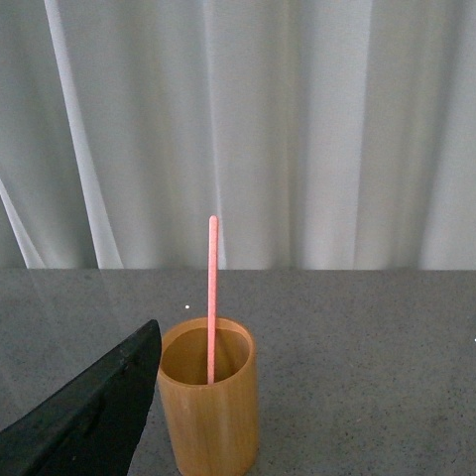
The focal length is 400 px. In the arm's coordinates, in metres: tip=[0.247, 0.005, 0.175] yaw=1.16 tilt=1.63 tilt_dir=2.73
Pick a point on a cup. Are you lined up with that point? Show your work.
Cup: at (210, 418)
Spot straight below the gripper: below the picture
Gap right in the picture ≈ -0.066 m
Gap up in the picture ≈ 0.129 m
Picture right, in the arm's axes = (cos(yaw), sin(yaw)) = (cos(1.16), sin(1.16)) = (0.399, 0.917)
Picture up, in the arm's axes = (-sin(yaw), cos(yaw)) = (-0.917, 0.399)
Move = gap right · picture right + gap up · picture up = -0.066 · (0.399, 0.917) + 0.129 · (-0.917, 0.399) = (-0.145, -0.009) m
New position = tip + move = (0.247, 0.005) + (-0.145, -0.009) = (0.102, -0.004) m
Length of the move = √((-0.145)² + (-0.009)²) = 0.145 m
Lined up (within 0.02 m)? 0.145 ≥ 0.02, so no
